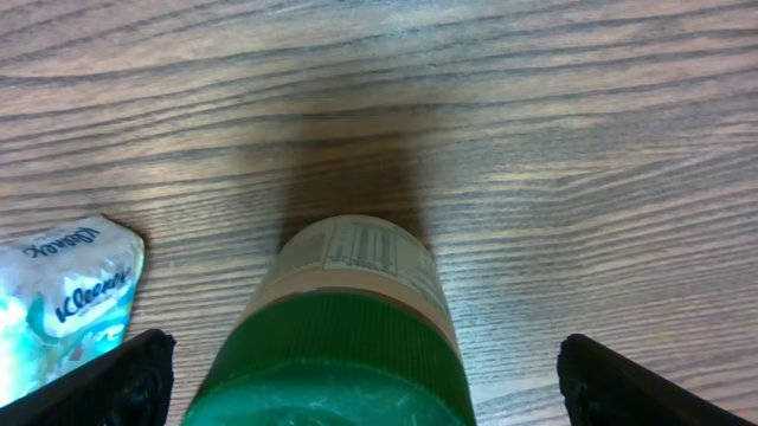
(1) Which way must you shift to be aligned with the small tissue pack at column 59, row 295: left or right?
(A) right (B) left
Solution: (B) left
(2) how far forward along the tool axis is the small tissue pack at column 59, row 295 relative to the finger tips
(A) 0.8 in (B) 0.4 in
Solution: (A) 0.8 in
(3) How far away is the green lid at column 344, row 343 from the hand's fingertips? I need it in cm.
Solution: 2.1 cm.
